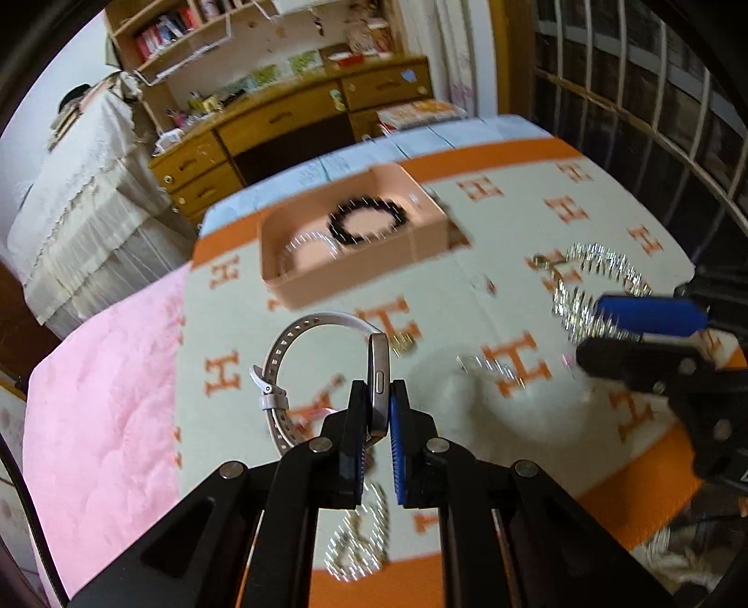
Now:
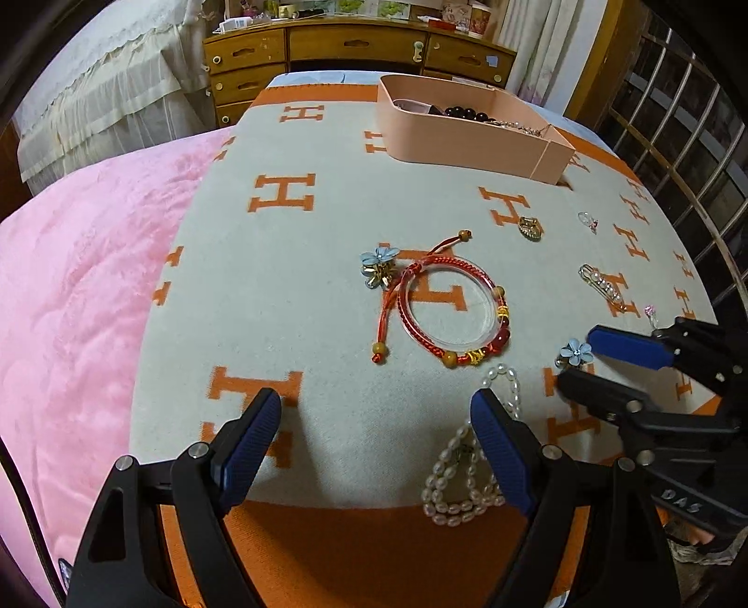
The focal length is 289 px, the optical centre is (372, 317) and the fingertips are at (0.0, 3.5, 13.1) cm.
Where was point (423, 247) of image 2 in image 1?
[306, 403]
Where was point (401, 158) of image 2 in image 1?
[293, 308]
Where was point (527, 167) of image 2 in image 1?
[405, 257]
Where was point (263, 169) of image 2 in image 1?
[207, 352]
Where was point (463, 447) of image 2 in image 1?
[345, 537]
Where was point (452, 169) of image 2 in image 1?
[334, 299]
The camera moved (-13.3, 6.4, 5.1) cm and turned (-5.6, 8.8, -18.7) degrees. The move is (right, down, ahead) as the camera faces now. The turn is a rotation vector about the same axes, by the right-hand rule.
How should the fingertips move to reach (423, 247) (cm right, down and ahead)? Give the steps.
Match in image 1: (306, 403)
Lens distortion: small
Without the rotation = (306, 403) rotated by (5.6, -8.8, 18.7) degrees = (239, 344)
Disparity in x = 239 - 423 = -184 px
Pixels from centre = 239 - 372 = -133 px
Depth = (focal length × move right - pixels from centre × move ahead) / disparity = (289 × (-13.3) - (-133) × 5.1) / (-184) = (-3843.7 - (-678.3)) / (-184) = -3165.4 / (-184) = 17.2 cm
Right of the camera ≈ 3.2 cm
Down from the camera ≈ -4.3 cm
From the fingertips = (right, down, depth) - fingertips = (3.2, -4.3, 17.2) - (0.0, 3.5, 13.1) = (3.2, -7.8, 4.1) cm
Between the fingers? no
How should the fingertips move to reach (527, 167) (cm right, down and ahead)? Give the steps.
Match in image 1: (405, 257)
Lens distortion: too large to triangulate
Depth by eye ≈ 21.2 cm
Right of the camera ≈ 14.3 cm
Down from the camera ≈ -13.9 cm
From the fingertips = (right, down, depth) - fingertips = (14.3, -13.9, 21.2) - (0.0, 3.5, 13.1) = (14.3, -17.4, 8.1) cm
Between the fingers? no
